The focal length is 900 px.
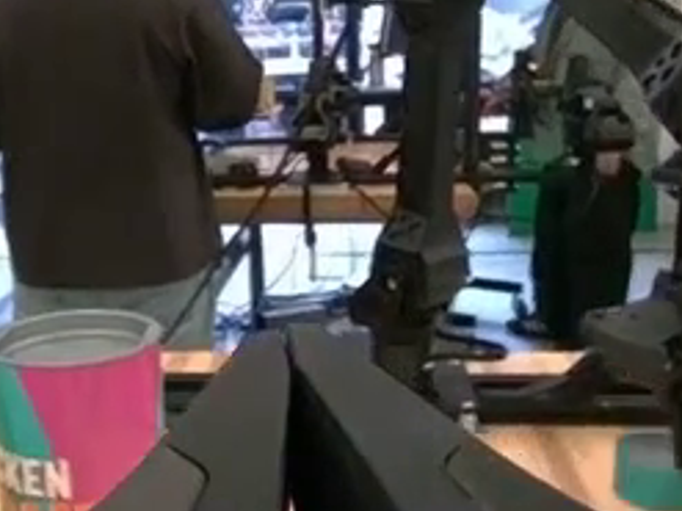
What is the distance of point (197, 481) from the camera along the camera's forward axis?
2.63 inches

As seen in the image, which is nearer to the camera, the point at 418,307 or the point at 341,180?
the point at 418,307

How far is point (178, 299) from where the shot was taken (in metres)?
1.47

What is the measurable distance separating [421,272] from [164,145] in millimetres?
755

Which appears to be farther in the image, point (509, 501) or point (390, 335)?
point (390, 335)

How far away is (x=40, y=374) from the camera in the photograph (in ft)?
0.93

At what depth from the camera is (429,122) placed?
0.76 metres

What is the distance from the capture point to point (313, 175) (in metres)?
2.19

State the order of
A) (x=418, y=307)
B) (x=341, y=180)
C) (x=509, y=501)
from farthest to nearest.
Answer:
(x=341, y=180), (x=418, y=307), (x=509, y=501)

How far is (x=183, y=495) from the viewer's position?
0.211 ft

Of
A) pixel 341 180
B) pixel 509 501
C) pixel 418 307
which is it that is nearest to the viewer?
pixel 509 501

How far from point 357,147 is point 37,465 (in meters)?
2.02

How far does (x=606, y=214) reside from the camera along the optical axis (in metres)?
2.54

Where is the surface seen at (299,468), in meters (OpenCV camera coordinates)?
(-0.004, 0.021, 0.090)

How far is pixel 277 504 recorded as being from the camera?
0.215ft

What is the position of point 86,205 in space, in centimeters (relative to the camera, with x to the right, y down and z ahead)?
(-41.0, -7.9, 139.8)

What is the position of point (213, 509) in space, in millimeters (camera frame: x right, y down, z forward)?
(-9, 18, 63)

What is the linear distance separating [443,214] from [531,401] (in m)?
0.18

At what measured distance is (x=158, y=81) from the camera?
1384mm

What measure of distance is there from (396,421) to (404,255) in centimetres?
69.3
